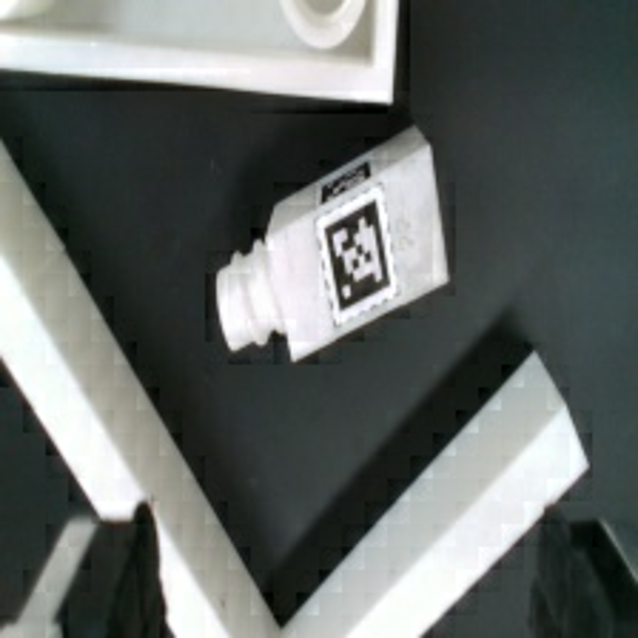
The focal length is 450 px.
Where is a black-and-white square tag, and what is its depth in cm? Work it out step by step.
Pixel: (354, 243)
Edges: (322, 262), (392, 250)
Apparent size = sqrt((392 - 322)^2 + (262 - 250)^2) = 71 px
Actual size ≈ 2.6 cm
Depth = focal length * actual size / apparent size = 450 * 2.6 / 71 = 16.5 cm
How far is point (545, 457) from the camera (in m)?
0.18
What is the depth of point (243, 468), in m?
0.22
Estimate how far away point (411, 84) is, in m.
0.18
